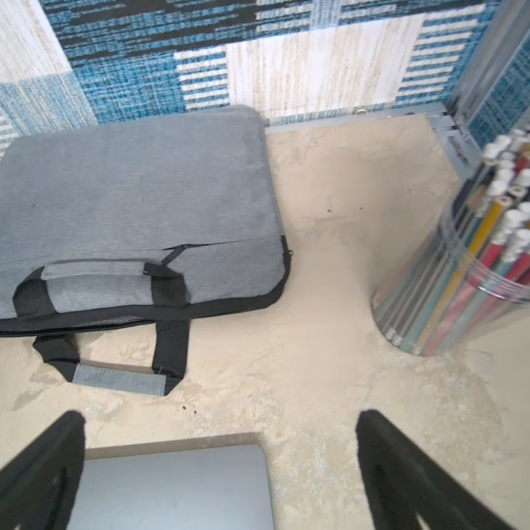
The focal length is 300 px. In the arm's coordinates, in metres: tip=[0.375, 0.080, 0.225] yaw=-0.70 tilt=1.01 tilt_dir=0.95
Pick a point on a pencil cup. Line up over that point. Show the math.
Pencil cup: pixel (451, 291)
Going straight down, the gripper lands at: (248, 448)
Error right in the image ≈ 0.150 m
Error up in the image ≈ 0.087 m
Image right, in the arm's axes = (cos(yaw), sin(yaw)) = (cos(-0.70), sin(-0.70)) = (0.765, -0.644)
Image up, in the arm's axes = (-sin(yaw), cos(yaw)) = (0.644, 0.765)
Move = error right * image right + error up * image up = 0.150 * (0.765, -0.644) + 0.087 * (0.644, 0.765) = (0.171, -0.030) m
Target = tip + move = (0.375, 0.080) + (0.171, -0.030) = (0.546, 0.050) m
Distance to move = sqrt(0.171^2 + (-0.030)^2) = 0.174 m
Lined up before the move (within 0.02 m)? 0.174 >= 0.02, so no
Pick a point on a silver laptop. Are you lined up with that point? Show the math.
Silver laptop: pixel (201, 488)
Going straight down, the gripper lands at: (248, 448)
Error right in the image ≈ -0.042 m
Error up in the image ≈ -0.029 m
Image right, in the arm's axes = (cos(yaw), sin(yaw)) = (cos(-0.70), sin(-0.70)) = (0.765, -0.644)
Image up, in the arm's axes = (-sin(yaw), cos(yaw)) = (0.644, 0.765)
Move = error right * image right + error up * image up = -0.042 * (0.765, -0.644) + (-0.029) * (0.644, 0.765) = (-0.051, 0.005) m
Target = tip + move = (0.375, 0.080) + (-0.051, 0.005) = (0.324, 0.085) m
Distance to move = sqrt((-0.051)^2 + 0.005^2) = 0.051 m
Lined up (within 0.02 m)? 0.051 >= 0.02, so no
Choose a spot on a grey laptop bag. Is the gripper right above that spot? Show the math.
Grey laptop bag: pixel (127, 229)
Going straight down, the gripper lands at: (248, 448)
Error right in the image ≈ -0.140 m
Error up in the image ≈ 0.217 m
Image right, in the arm's axes = (cos(yaw), sin(yaw)) = (cos(-0.70), sin(-0.70)) = (0.765, -0.644)
Image up, in the arm's axes = (-sin(yaw), cos(yaw)) = (0.644, 0.765)
Move = error right * image right + error up * image up = -0.140 * (0.765, -0.644) + 0.217 * (0.644, 0.765) = (0.033, 0.256) m
Target = tip + move = (0.375, 0.080) + (0.033, 0.256) = (0.408, 0.336) m
Distance to move = sqrt(0.033^2 + 0.256^2) = 0.258 m
Lined up (within 0.02 m)? 0.258 >= 0.02, so no
